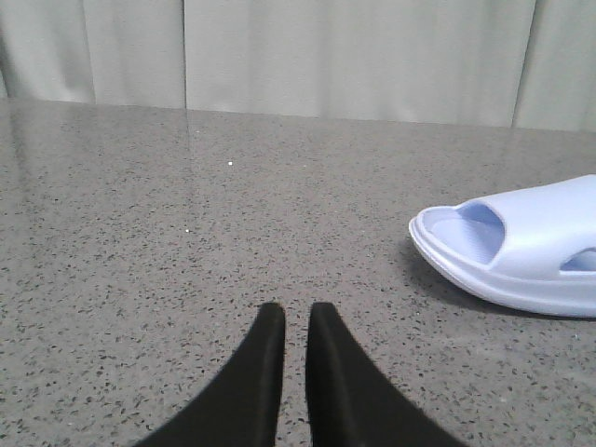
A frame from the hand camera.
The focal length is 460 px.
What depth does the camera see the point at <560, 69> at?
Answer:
0.593 metres
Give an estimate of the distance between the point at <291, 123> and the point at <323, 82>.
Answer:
0.074 metres
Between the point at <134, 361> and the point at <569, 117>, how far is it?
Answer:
0.628 metres
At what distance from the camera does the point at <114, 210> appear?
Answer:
0.347 metres
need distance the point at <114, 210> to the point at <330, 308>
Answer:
0.279 metres
